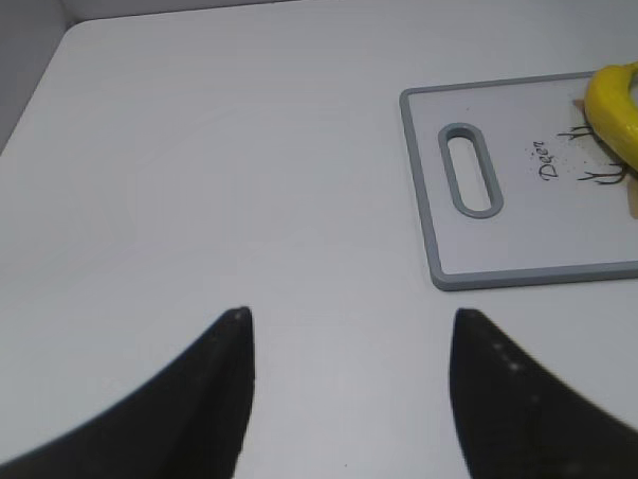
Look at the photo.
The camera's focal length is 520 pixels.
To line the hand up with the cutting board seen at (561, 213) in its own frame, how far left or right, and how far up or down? Right: 16.7 cm, down: 7.3 cm.
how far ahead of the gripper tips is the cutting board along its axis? ~27.9 cm.
